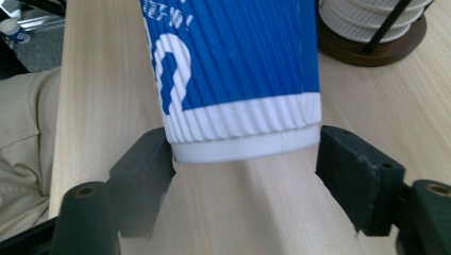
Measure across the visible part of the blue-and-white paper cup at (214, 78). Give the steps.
True size ≈ 5.7 cm
Opposite edges: (157, 82), (317, 73)
Size in the image = √((317 − 157)² + (82 − 73)²) = 160 px
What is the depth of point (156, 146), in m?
0.083
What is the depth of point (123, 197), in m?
0.069
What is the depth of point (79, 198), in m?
0.061
